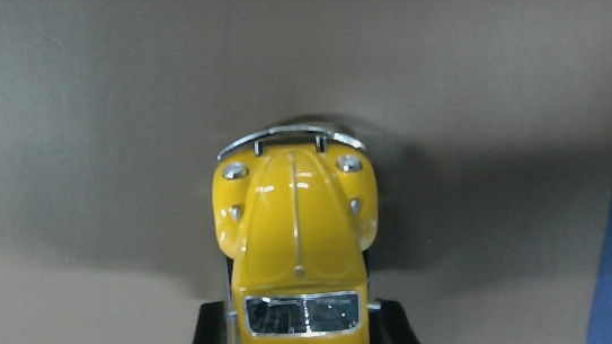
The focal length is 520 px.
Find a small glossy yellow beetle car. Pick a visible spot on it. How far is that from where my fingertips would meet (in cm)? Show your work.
Where the fingertips would meet: at (297, 336), depth ≈ 16.0 cm
Small glossy yellow beetle car: at (294, 185), depth ≈ 14.1 cm
Ahead = object depth − fingertip depth = 14.1 − 16.0 = -1.9 cm
Right of the fingertips ≈ -0.2 cm
Down from the fingertips ≈ -4.8 cm
Distance = √(ahead² + right² + down²) = √((-1.9)² + (-0.2)² + (-4.8)²) = 5.2 cm
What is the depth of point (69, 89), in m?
0.164
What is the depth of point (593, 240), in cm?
17.2
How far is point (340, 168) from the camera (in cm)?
14.5
